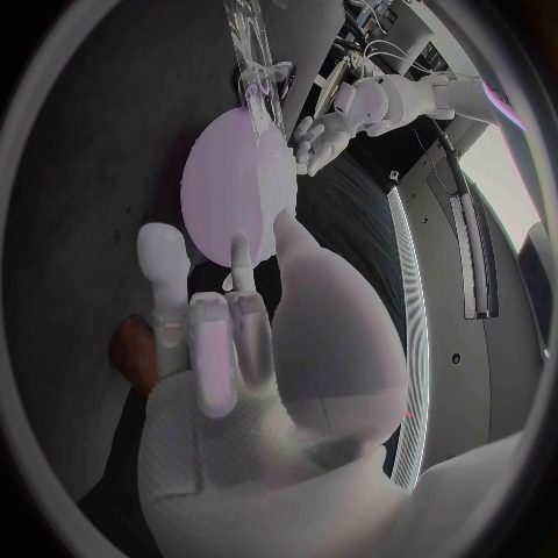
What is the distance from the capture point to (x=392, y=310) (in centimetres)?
113.4

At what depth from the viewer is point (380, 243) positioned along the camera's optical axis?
4.543ft

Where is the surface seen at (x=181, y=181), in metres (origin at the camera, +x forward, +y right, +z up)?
(0.161, -0.114, 0.096)

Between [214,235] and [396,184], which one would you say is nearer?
[214,235]

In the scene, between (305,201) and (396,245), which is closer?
(305,201)

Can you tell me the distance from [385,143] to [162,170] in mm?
2703

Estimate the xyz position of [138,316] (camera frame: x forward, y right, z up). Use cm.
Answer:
(20.0, -22.4, -5.1)

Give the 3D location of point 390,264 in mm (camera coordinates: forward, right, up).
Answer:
(1342, 1181, 113)

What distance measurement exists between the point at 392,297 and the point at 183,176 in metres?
1.600

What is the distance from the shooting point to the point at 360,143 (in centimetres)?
176.6

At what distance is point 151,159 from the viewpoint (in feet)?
0.392

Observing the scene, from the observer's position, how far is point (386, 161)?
175.4 cm

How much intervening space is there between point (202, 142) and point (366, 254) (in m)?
1.391

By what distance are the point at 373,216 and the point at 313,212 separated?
942 millimetres

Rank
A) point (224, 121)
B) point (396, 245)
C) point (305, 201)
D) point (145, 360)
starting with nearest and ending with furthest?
point (224, 121), point (145, 360), point (305, 201), point (396, 245)

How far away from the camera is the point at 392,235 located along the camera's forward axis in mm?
1595

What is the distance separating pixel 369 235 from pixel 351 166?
984 mm

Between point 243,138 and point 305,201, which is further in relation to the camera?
point 305,201

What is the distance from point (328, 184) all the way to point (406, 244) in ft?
3.753

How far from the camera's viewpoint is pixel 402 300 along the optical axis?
4.141 feet

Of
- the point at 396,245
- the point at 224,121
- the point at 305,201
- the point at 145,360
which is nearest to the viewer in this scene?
the point at 224,121

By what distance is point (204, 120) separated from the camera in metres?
0.157

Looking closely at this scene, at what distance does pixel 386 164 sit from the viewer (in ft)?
5.867
